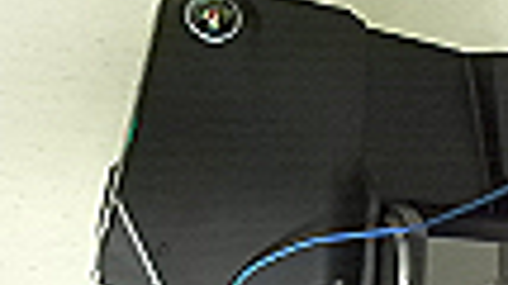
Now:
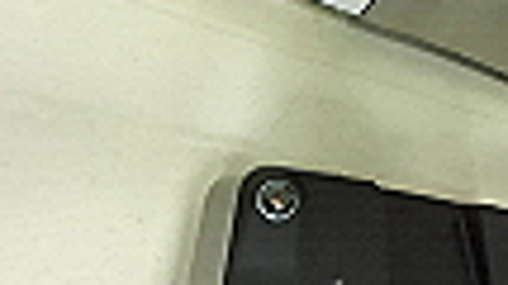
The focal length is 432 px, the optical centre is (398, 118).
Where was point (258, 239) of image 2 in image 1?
[185, 58]
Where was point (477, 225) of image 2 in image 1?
[486, 69]
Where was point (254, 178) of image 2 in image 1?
out of view
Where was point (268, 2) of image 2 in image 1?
out of view
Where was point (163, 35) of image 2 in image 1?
out of view
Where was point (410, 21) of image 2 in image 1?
out of view
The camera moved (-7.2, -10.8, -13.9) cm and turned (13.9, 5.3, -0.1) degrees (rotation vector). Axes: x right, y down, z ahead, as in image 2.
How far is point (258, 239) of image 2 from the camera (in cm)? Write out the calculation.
Match in image 1: (185, 58)
Lens distortion: small
With the camera's turn undone = (185, 58) rotated by (-13.9, -5.3, 0.1) degrees = (134, 163)
Shift in x = 134 - 258 = -124 px
Pixels from centre = 134 - 398 = -264 px
Depth = (focal length * move right - pixels from centre * move ahead) / shift = (432 * (-7.2) - (-264) * (-13.9)) / (-124) = (-3110.4 - 3669.6) / (-124) = -6780 / (-124) = 54.7 cm
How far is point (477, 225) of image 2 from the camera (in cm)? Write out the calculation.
Match in image 1: (486, 69)
Lens distortion: small
With the camera's turn undone = (486, 69) rotated by (-13.9, -5.3, 0.1) degrees = (445, 174)
Shift in y = 174 - 225 = -51 px
Pixels from centre = 174 - 118 = 56 px
Depth = (focal length * move down - pixels from centre * move ahead) / shift = (432 * (-10.8) - 56 * (-13.9)) / (-51) = (-4665.6 - (-778.4)) / (-51) = -3887.2 / (-51) = 76.2 cm
